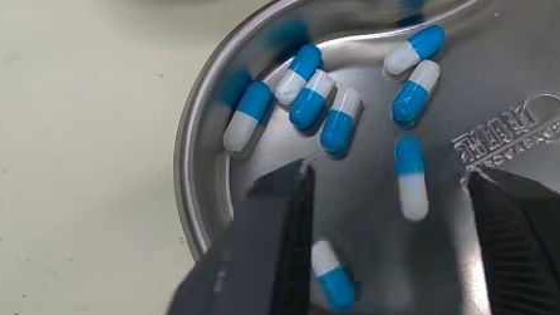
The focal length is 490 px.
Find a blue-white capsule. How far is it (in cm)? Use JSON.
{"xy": [301, 68], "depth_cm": 14.4}
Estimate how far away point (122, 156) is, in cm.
15.1
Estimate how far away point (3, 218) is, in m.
0.15
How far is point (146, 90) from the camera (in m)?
0.16
